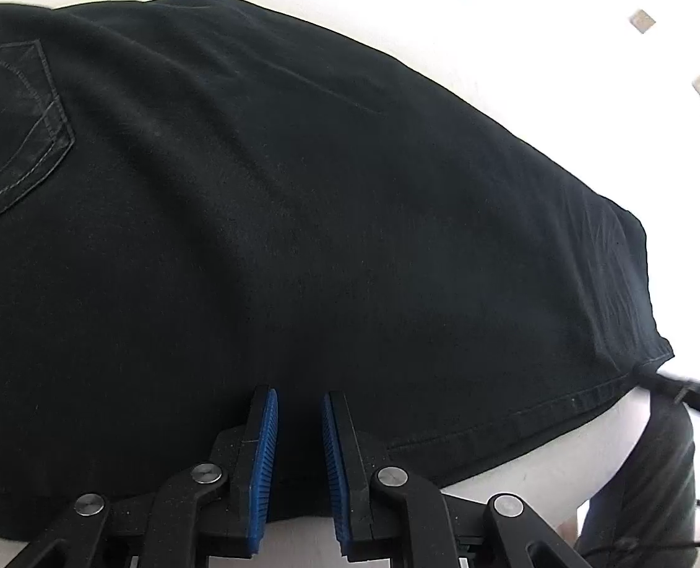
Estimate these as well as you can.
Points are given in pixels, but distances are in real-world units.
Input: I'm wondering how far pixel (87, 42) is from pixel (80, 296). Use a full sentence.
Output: The distance separating pixel (80, 296) and pixel (87, 42) is roughly 0.114 meters.
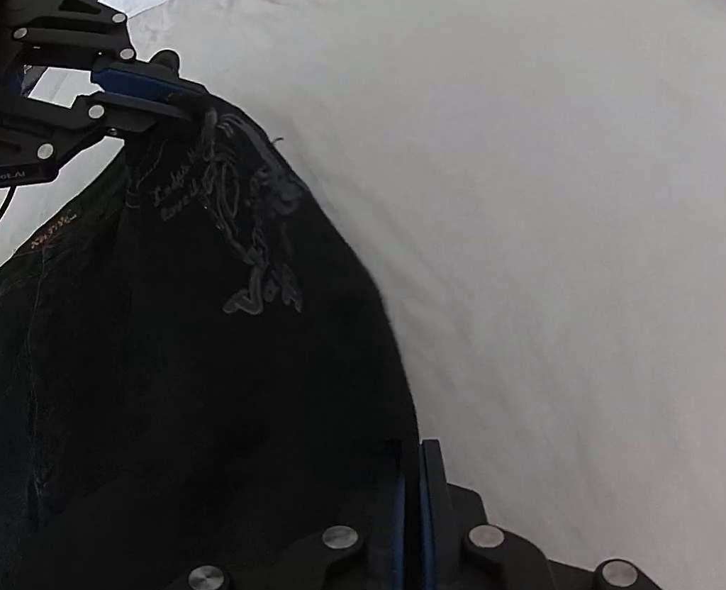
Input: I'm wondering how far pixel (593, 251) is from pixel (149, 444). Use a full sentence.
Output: The distance separating pixel (149, 444) and pixel (593, 251) is roughly 0.260 meters.
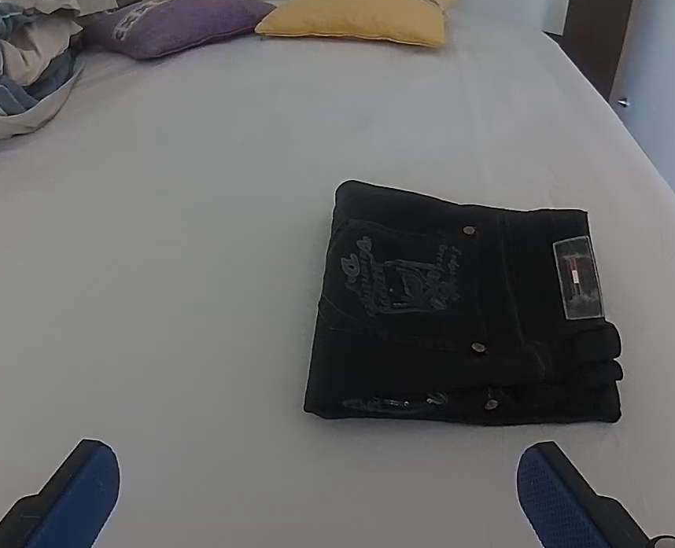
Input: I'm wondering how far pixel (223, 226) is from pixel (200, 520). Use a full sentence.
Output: The distance separating pixel (200, 520) and pixel (223, 226) is roughly 0.325 meters.
